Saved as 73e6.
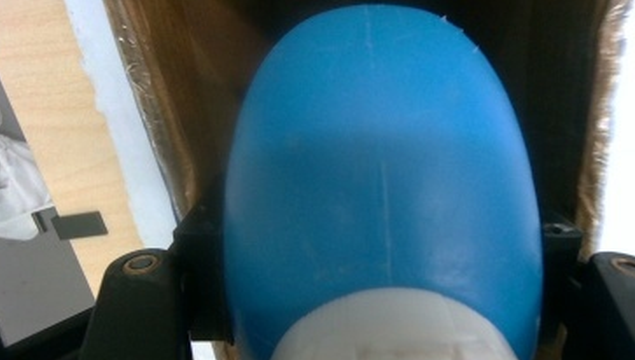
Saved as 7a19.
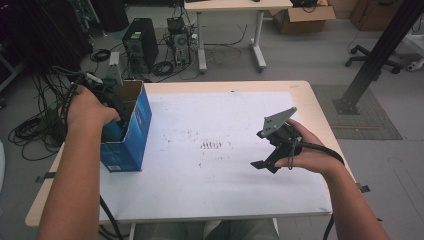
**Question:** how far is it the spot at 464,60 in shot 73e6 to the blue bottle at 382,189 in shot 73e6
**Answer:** 3.2 cm.

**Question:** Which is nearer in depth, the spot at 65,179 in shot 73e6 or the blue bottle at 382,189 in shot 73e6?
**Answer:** The blue bottle at 382,189 in shot 73e6.

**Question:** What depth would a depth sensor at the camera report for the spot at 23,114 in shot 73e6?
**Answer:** 28.0 cm.

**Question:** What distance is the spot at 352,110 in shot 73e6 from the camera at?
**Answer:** 6.6 cm.

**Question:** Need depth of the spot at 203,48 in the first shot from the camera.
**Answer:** 11.4 cm.

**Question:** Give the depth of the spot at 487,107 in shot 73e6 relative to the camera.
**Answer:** 7.0 cm.

